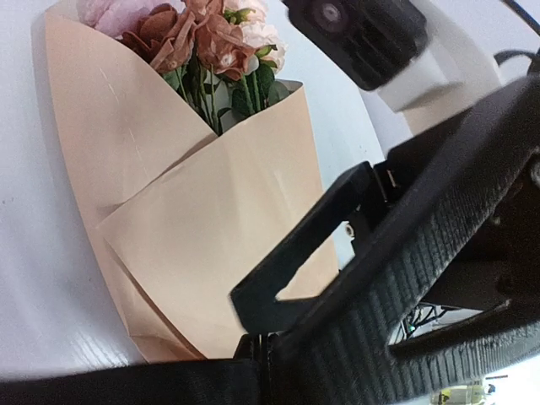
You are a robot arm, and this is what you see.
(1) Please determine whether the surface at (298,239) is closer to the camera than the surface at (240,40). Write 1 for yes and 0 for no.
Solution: 1
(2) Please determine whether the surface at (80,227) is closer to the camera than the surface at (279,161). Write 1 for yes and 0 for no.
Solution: 1
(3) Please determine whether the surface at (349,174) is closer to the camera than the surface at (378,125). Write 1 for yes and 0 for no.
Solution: 1
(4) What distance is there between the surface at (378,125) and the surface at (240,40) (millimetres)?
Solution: 563 millimeters
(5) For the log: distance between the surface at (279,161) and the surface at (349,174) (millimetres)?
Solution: 121 millimeters
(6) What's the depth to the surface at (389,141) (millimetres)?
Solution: 661 millimeters
